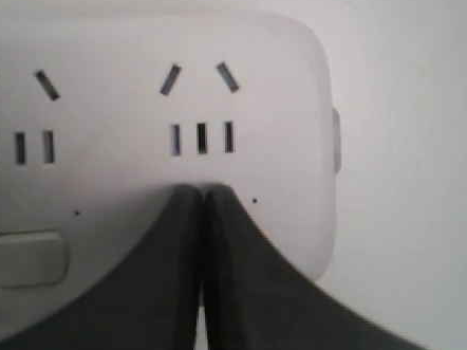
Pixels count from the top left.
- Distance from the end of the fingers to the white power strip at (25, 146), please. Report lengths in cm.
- roughly 5 centimetres
